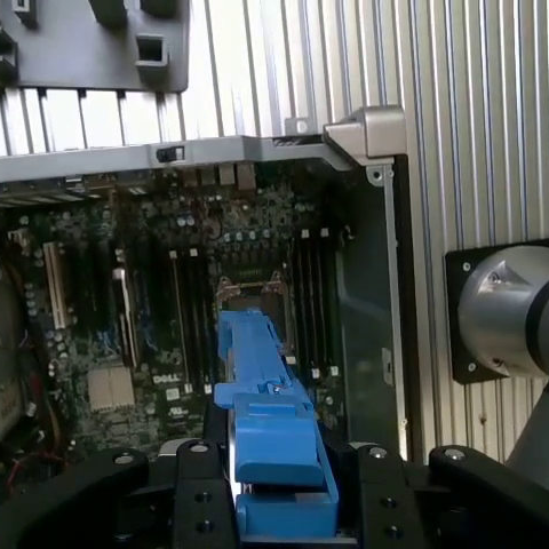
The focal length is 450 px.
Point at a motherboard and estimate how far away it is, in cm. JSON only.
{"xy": [271, 246], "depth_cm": 47.7}
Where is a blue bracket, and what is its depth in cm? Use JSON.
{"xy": [279, 445], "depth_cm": 11.4}
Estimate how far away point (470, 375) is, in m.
0.539
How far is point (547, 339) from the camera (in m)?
0.425
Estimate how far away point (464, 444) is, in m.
0.556
